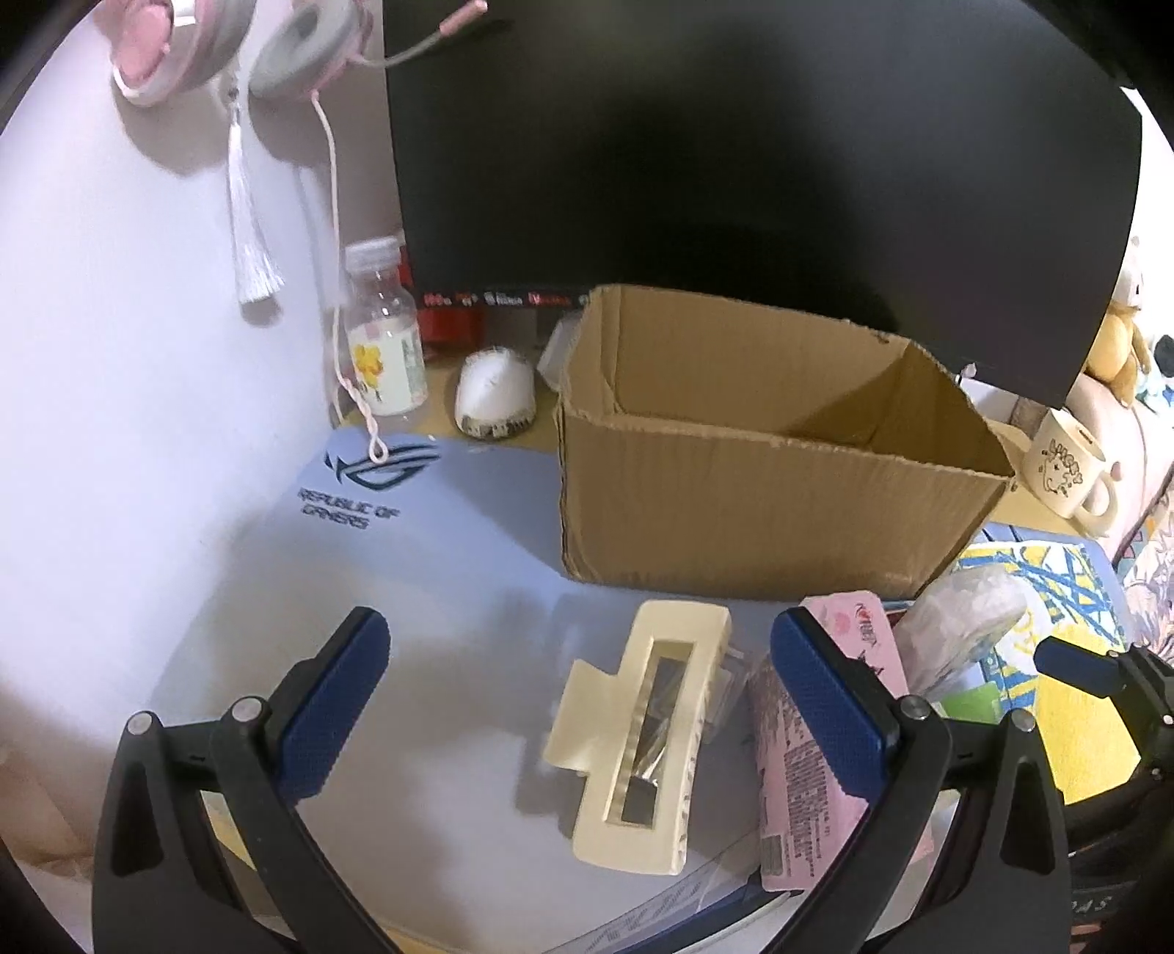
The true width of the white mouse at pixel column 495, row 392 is six centimetres.
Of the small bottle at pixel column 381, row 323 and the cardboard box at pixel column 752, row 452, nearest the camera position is the cardboard box.
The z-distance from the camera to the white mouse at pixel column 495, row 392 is thirty-two centimetres.
